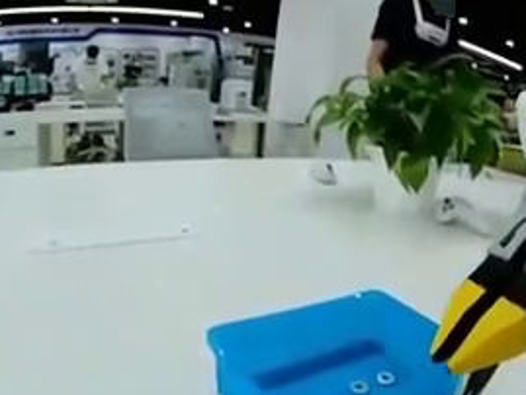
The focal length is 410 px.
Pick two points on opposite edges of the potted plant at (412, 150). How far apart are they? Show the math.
True span ≈ 28.0 cm
Edge pixels: (397, 70), (424, 206)
Span in the image = sqrt((424 - 397)^2 + (206 - 70)^2) = 139 px
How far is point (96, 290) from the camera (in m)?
0.397
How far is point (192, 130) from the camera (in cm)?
183.3
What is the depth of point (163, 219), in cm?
63.4
